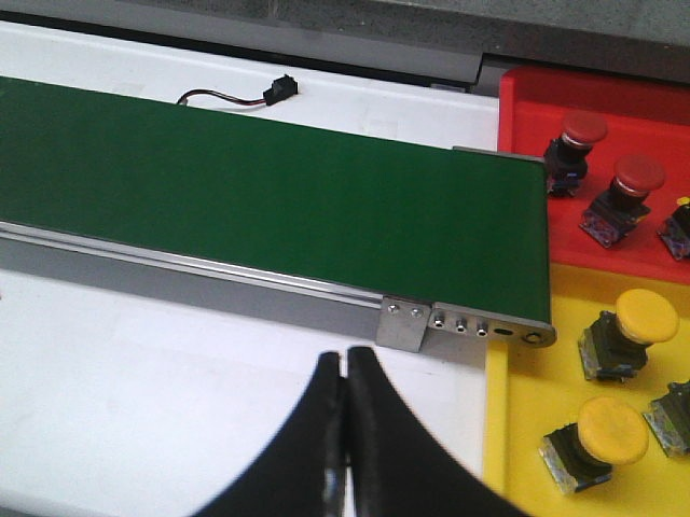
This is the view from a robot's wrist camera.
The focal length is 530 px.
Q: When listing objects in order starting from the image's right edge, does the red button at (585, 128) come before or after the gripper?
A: before
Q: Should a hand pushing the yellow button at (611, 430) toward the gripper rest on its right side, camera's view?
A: yes
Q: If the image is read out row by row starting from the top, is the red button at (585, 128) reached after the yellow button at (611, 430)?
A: no
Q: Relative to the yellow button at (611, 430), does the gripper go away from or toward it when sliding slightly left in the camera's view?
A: away from
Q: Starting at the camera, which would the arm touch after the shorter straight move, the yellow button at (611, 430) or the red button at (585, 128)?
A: the yellow button
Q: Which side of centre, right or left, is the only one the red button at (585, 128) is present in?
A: right
